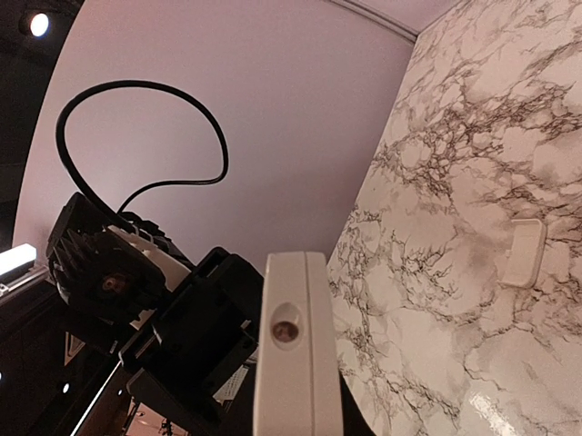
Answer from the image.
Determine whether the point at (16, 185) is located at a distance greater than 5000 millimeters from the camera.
No
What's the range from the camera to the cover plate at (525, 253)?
200 millimeters or so.
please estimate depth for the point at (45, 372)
About 2940 millimeters.
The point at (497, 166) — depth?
Roughly 271 millimeters.
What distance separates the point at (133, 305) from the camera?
I'd estimate 141 millimeters.
